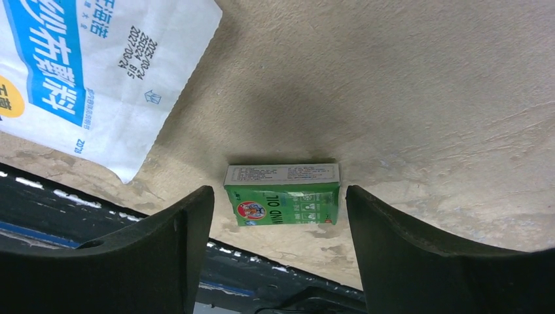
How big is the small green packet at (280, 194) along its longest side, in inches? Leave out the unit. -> 2.1
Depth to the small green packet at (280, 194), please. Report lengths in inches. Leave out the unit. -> 5.4
